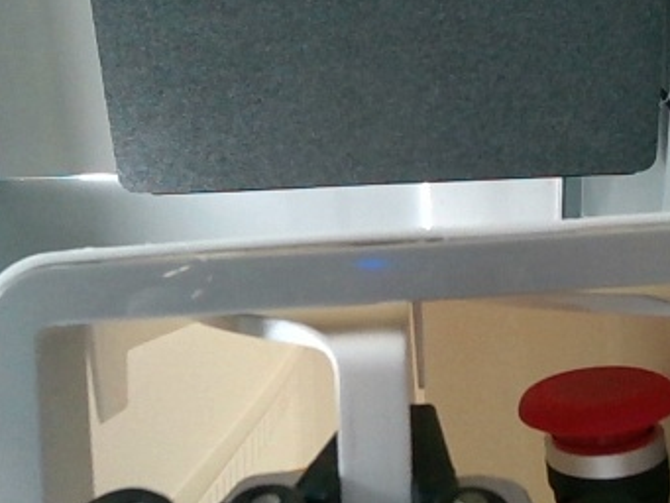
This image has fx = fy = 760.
Q1. Looking at this photo, is the point at (352,494) or the point at (232,132) farther from where the picture was taken?
A1. The point at (232,132)

Q2. Report the depth value at the point at (362,490).
A2. 13.2 centimeters

Q3. Would you say the point at (156,293) is behind the point at (588,480), depth-wise, from the camera's view? True or false?
A3. False

Q4. Between the point at (156,293) and the point at (285,156), what's the distance?
A4. 254.6 centimeters

Q5. What's the as-the-crow-flies distance from the point at (352,494) to the point at (588,480)?
A5. 7.2 centimeters

Q6. How far is the point at (169,437) from me, looking through this camera?
A6. 22.4 centimeters

